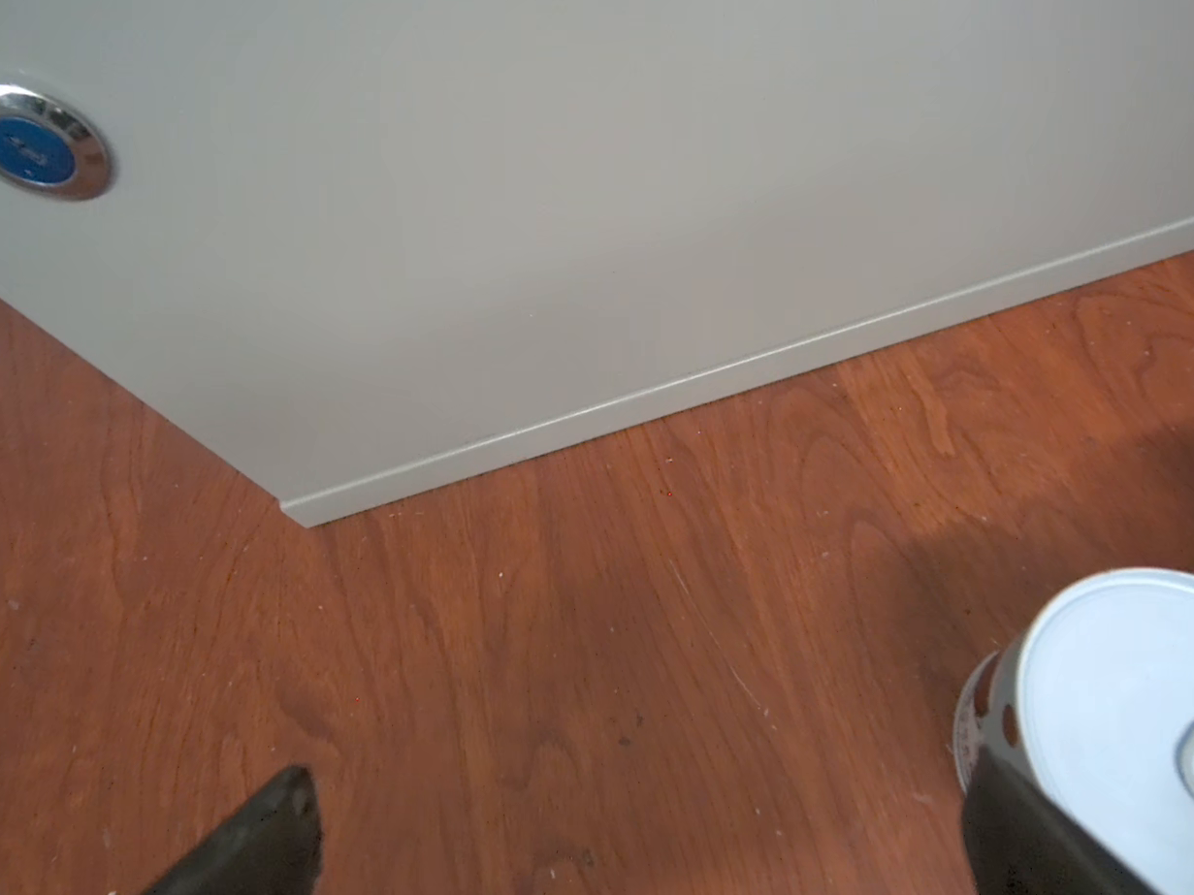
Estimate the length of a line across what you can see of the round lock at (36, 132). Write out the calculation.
Actual size: about 2.2 cm
Edge pixels: (16, 184), (50, 98)
Apparent size = sqrt((50 - 16)^2 + (184 - 98)^2) = 92 px
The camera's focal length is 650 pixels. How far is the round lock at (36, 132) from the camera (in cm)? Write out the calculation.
Depth = focal length * actual size / apparent size = 650 * 2.2 / 92 = 15.5 cm
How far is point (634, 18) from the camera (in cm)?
15.7
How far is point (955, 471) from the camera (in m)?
0.26
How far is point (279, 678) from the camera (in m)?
0.26
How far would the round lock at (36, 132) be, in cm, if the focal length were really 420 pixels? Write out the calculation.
Depth = focal length * actual size / apparent size = 420 * 2.2 / 92 = 10.0 cm
